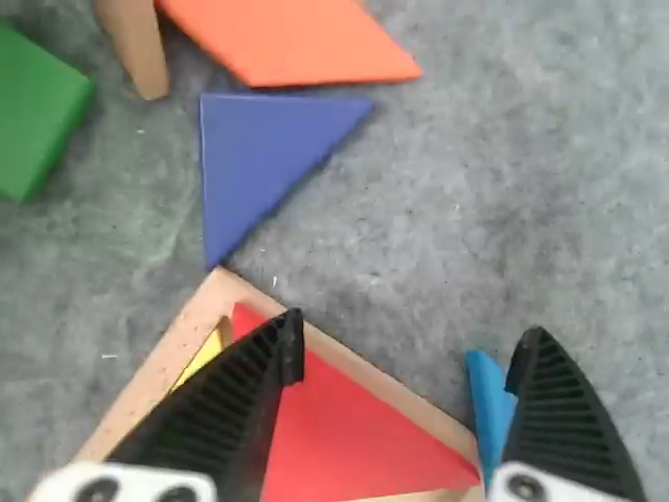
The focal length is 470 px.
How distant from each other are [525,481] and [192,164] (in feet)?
0.38

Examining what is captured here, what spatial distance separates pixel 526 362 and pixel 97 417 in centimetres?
12.3

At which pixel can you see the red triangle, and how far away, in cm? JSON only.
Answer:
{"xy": [345, 429], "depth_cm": 15.1}

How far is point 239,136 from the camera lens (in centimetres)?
13.3

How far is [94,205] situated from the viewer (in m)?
0.14

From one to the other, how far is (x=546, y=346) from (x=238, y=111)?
0.325 ft

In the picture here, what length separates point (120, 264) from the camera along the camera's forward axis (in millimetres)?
140

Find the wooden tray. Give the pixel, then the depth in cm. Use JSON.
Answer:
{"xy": [179, 357], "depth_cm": 14.0}

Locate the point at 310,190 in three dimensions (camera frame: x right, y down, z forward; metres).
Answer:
(-0.006, -0.017, 0.145)

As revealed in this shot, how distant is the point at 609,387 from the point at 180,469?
0.547ft

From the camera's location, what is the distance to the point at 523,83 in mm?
152

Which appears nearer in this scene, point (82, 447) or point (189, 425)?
point (189, 425)

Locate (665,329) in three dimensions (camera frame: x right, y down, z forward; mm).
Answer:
(127, 32, 180)

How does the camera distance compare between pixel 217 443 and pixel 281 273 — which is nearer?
pixel 217 443

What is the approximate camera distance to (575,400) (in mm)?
92

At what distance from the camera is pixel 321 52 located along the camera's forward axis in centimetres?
13.6

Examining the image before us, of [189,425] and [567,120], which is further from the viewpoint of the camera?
[567,120]

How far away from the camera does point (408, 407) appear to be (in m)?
0.16

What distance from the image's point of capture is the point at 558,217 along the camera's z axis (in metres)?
0.16
